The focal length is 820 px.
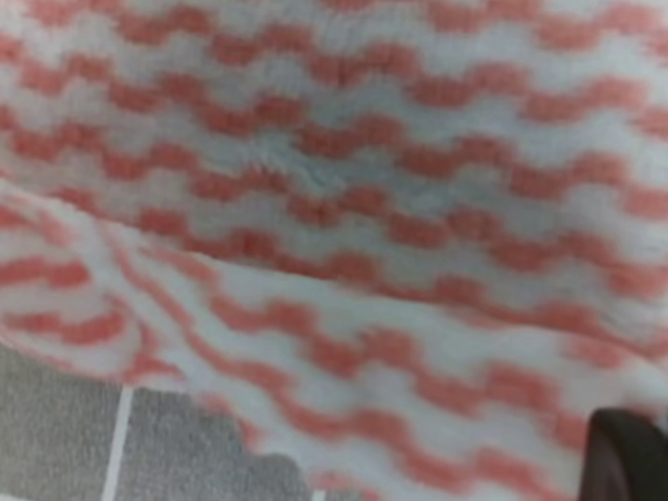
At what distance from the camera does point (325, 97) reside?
176 mm

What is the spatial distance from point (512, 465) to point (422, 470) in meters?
0.017

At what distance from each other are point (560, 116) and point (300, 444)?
0.274 feet

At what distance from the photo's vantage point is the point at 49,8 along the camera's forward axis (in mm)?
187

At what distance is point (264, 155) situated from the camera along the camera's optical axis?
178 millimetres

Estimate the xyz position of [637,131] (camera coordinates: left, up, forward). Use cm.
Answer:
(-5.9, 2.3, 16.5)

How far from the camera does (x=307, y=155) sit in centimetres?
17.6

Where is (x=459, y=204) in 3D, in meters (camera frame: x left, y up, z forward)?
(-0.026, 0.009, 0.171)

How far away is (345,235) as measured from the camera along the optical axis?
0.574ft

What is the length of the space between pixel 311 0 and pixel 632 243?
0.082 metres

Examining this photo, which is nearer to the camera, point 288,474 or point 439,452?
point 439,452

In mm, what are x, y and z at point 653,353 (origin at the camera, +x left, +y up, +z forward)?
(-63, -20, 164)

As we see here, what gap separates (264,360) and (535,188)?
0.065 meters

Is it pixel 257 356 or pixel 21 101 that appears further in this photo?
pixel 21 101

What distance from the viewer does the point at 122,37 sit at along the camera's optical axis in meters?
0.184

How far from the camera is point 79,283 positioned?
17.3 cm

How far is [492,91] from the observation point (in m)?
0.170

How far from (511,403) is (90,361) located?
8.6cm

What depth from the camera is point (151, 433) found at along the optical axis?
0.599 feet

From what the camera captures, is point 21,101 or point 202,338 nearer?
point 202,338

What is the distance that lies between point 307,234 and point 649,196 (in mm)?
69
